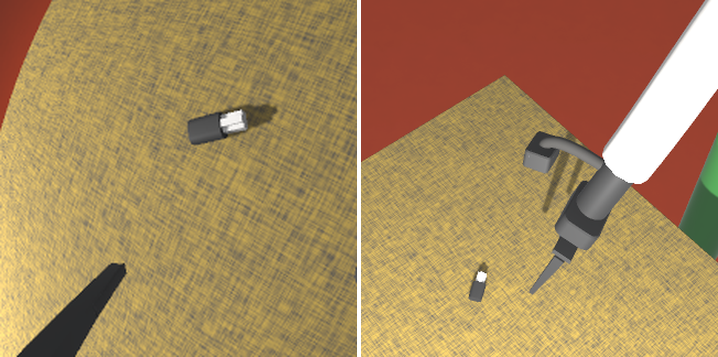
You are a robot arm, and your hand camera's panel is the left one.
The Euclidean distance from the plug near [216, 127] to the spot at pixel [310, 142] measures 0.060 metres.
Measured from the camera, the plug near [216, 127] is 0.206 metres away.
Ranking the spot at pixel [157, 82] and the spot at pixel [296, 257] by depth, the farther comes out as the spot at pixel [157, 82].
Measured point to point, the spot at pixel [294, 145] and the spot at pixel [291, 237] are 0.058 metres apart.
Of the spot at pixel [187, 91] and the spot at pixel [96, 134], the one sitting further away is the spot at pixel [96, 134].
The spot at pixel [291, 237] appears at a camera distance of 0.188 metres.
